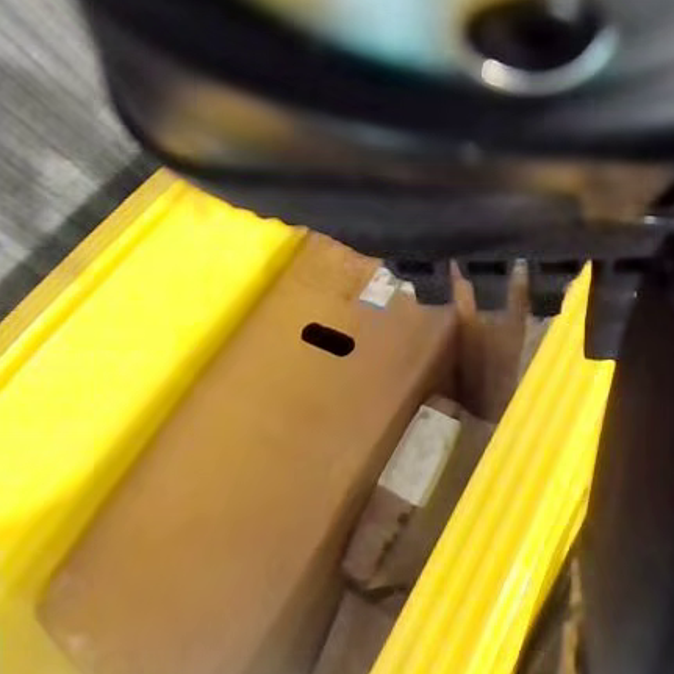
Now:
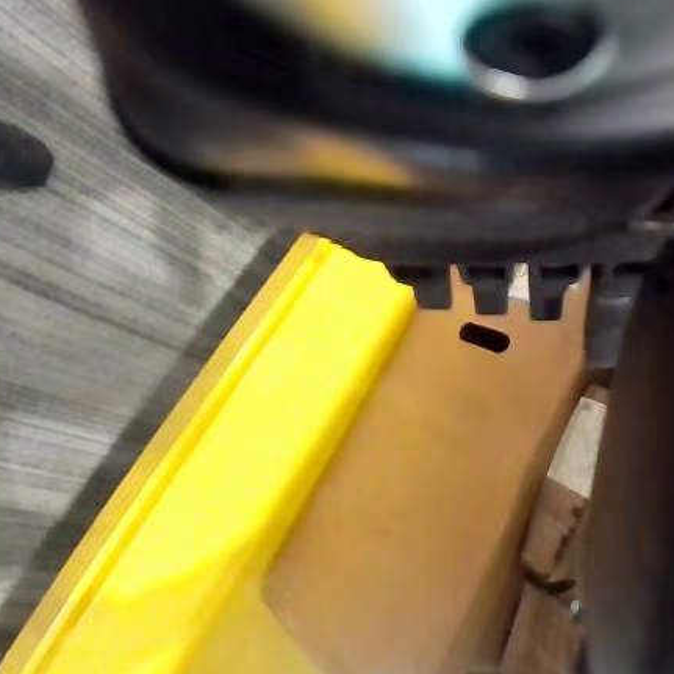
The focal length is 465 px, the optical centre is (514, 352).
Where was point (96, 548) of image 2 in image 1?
out of view
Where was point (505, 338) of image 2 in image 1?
[350, 342]
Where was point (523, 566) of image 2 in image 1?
[342, 575]
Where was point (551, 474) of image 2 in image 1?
[382, 482]
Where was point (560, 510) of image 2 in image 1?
[387, 517]
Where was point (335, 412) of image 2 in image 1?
[145, 407]
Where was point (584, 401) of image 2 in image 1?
[423, 409]
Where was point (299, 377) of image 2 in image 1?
[100, 366]
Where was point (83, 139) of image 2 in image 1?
out of view
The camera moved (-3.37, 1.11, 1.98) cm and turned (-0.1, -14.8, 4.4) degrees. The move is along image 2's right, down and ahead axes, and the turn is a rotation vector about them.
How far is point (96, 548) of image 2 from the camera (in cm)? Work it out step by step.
Match in image 1: out of view, so can't triangulate
Depth ≈ 50.2 cm
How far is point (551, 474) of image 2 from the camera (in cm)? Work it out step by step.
Match in image 1: (382, 482)
Lens distortion: small
Corrected for the turn = (382, 482) rotated by (0.1, 14.8, -4.4) degrees = (515, 481)
Disparity in x = 515 − 551 = -36 px
Pixels from centre = 515 − 514 = 1 px
Depth = (focal length × move right − pixels from centre × move ahead) / disparity = (465 × (-3.37) − 1 × 1.98) / (-36) = (-1567.05 − 1.98) / (-36) = -1569.03 / (-36) = 43.6 cm
